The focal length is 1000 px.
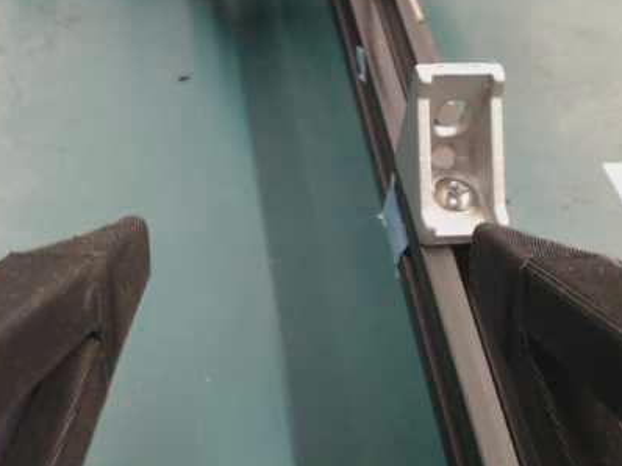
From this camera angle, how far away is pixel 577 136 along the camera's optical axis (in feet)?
0.991

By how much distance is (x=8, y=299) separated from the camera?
4.47 inches

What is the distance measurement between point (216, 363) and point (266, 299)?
0.91 inches

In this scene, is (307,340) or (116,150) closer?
(307,340)

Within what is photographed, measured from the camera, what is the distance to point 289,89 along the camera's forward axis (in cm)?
30.5

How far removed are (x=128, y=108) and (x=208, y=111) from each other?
2.4 cm

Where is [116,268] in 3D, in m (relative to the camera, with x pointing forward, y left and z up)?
(0.147, 0.029, -0.005)

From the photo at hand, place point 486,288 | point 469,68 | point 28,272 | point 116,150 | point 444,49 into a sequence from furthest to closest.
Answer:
point 444,49 → point 116,150 → point 469,68 → point 486,288 → point 28,272

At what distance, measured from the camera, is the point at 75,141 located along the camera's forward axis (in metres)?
0.280

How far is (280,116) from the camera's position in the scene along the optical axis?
0.971 ft

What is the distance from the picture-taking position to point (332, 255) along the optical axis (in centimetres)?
25.9

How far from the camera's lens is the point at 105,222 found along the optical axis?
0.260 m

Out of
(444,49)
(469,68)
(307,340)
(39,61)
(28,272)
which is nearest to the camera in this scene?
(28,272)

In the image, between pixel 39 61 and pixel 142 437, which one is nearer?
pixel 142 437

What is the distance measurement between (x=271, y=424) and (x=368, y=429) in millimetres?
22

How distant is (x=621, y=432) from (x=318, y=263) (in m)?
0.130

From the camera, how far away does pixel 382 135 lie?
0.244 metres

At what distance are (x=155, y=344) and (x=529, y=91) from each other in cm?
15.1

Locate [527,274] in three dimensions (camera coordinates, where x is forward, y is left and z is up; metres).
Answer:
(0.144, -0.031, -0.006)

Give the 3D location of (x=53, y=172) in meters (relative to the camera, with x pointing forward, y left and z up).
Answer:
(0.270, 0.070, 0.016)

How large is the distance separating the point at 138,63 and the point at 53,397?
18.8 centimetres

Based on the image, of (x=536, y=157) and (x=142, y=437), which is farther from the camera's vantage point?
(x=536, y=157)

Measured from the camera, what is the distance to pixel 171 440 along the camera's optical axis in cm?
21.8
